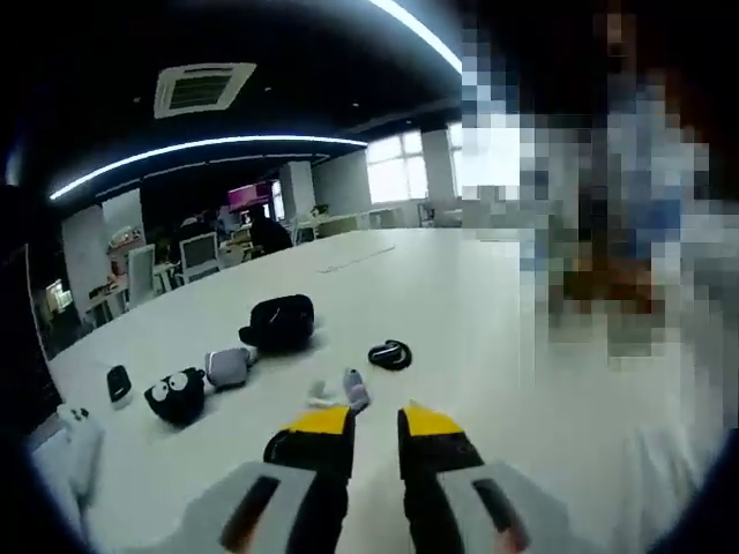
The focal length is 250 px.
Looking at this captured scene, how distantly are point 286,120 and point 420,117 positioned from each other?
2396mm

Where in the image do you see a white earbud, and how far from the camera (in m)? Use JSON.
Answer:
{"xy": [325, 397], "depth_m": 0.195}

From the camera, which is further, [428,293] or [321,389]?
[428,293]

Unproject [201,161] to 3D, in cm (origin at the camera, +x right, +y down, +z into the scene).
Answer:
(-339.1, -257.6, 334.6)

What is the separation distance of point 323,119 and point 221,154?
6.963 ft

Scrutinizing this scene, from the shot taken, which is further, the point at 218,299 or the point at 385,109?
the point at 385,109

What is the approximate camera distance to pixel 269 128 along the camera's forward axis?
10.102 ft

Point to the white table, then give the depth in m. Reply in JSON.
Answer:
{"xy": [462, 300], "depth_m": 0.339}

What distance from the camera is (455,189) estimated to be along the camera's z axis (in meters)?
4.114

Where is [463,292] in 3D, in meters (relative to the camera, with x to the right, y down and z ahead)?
(0.139, 0.000, 0.365)

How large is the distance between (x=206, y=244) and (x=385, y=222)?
11.012 ft

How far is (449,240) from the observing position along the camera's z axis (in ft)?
2.534

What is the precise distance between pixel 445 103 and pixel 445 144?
96.3 cm

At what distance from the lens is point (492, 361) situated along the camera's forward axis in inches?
8.12

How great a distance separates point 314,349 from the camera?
0.897ft

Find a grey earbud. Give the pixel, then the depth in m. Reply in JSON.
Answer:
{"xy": [356, 390], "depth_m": 0.189}

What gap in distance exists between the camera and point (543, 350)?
0.662 feet

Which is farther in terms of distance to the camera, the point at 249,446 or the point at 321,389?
the point at 321,389

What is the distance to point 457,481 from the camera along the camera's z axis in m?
0.052

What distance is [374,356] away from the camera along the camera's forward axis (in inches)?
9.15

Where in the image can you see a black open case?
(281,321)

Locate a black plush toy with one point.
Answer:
[176, 396]
